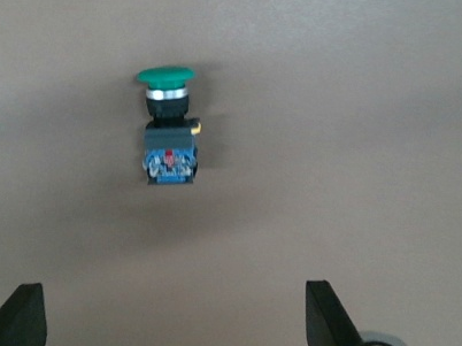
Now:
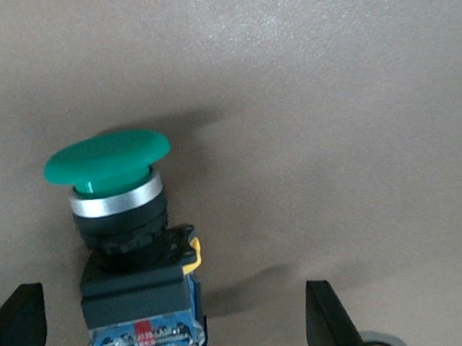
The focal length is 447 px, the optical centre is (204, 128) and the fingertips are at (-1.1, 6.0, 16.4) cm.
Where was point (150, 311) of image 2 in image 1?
[173, 146]
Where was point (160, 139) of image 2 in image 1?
[191, 71]
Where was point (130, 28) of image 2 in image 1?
[184, 17]
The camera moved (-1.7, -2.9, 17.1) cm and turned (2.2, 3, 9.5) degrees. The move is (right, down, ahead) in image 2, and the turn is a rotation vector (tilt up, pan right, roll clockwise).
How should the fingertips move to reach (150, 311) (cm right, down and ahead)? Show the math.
Match in image 1: (173, 146)
Lens distortion: small
Corrected for the turn = (173, 146) rotated by (-2.2, -3, -9.5) degrees = (154, 170)
Parallax in y = 170 - 311 = -141 px
Pixels from centre = 170 - 128 = 42 px
Depth = (focal length · move down - pixels from centre · move ahead) / parallax = (447 · (-2.9) - 42 · 17.1) / (-141) = (-1296.3 - 718.2) / (-141) = -2014.5 / (-141) = 14.3 cm
Right of the camera = (x - centre x) · depth / focal length = (150 - 204) · 14.3 / 447 = -1.7 cm
Down from the camera = (y - centre y) · depth / focal length = (311 - 128) · 14.3 / 447 = 5.9 cm
From the fingertips = (right, down, depth) - fingertips = (-1.7, 5.9, 14.3) - (-1.1, 6.0, 16.4) = (-0.6, -0.1, -2.1) cm
Would the fingertips close on that exact spot? yes
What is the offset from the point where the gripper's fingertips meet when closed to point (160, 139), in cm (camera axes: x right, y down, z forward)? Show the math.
Match in image 1: (191, 71)
Lens distortion: small
Corrected for the turn = (191, 71) rotated by (-2.2, -3, -9.5) degrees = (160, 93)
Parallax in y = 93 - 139 = -46 px
Pixels from centre = 93 - 128 = -35 px
Depth = (focal length · move down - pixels from centre · move ahead) / parallax = (447 · (-2.9) - (-35) · 17.1) / (-46) = (-1296.3 - (-598.5)) / (-46) = -697.8 / (-46) = 15.2 cm
Right of the camera = (x - centre x) · depth / focal length = (160 - 204) · 15.2 / 447 = -1.5 cm
Down from the camera = (y - centre y) · depth / focal length = (139 - 128) · 15.2 / 447 = 0.4 cm
From the fingertips = (right, down, depth) - fingertips = (-1.5, 0.4, 15.2) - (-1.1, 6.0, 16.4) = (-0.4, -5.6, -1.2) cm
Would the fingertips close on that exact spot? no
